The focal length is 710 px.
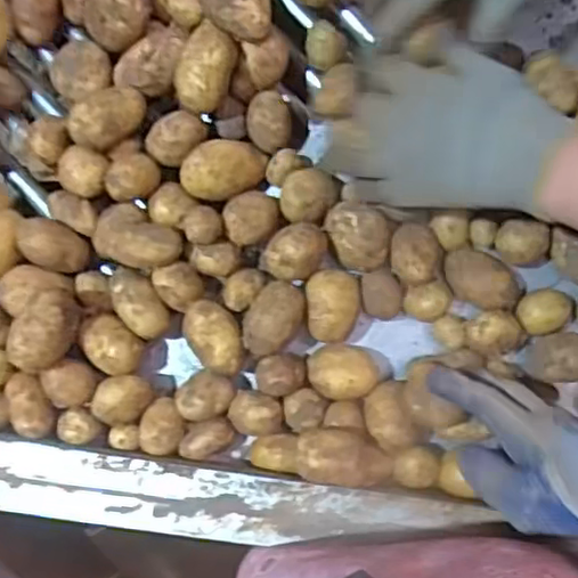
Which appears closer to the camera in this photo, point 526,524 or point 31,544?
point 526,524

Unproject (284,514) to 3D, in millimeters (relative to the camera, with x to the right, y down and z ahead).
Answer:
(-3, 161, 501)

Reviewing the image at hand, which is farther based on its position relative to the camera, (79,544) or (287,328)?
(79,544)

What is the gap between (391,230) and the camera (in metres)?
0.558

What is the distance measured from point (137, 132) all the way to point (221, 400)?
217 millimetres

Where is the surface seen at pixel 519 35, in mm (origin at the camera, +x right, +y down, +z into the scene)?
(188, -205, 588)

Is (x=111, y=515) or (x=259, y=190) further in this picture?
(x=259, y=190)

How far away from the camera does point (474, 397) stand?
45.7 centimetres

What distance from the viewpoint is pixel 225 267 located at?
0.554 metres

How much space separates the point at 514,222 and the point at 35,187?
378mm

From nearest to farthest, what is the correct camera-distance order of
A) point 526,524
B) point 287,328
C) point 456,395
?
point 526,524 < point 456,395 < point 287,328

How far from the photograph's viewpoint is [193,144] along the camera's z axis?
0.557m

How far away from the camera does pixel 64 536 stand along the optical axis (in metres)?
0.868

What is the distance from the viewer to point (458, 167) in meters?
0.471

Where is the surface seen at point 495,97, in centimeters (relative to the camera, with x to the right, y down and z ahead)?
(13.3, -12.3, 46.3)

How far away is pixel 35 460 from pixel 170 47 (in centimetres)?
31.5

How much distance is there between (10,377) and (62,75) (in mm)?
227

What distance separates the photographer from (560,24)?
1.925ft

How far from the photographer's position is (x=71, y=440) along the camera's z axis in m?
0.531

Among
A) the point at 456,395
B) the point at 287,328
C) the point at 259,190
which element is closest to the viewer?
the point at 456,395

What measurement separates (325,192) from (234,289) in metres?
0.101

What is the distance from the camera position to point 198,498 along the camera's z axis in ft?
1.660

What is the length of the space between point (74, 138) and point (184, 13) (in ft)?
0.424
